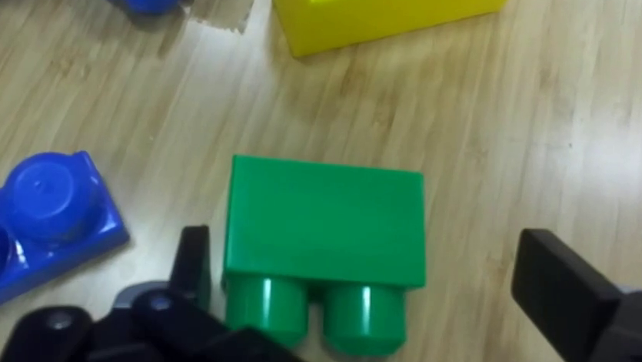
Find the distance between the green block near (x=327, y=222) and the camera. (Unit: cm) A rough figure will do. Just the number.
17

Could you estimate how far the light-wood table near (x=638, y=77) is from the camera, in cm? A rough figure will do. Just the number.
25

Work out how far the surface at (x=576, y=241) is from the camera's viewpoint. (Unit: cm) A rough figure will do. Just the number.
23

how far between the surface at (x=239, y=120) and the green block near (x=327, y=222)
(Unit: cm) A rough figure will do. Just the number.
7

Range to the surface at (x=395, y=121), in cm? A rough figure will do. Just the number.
23

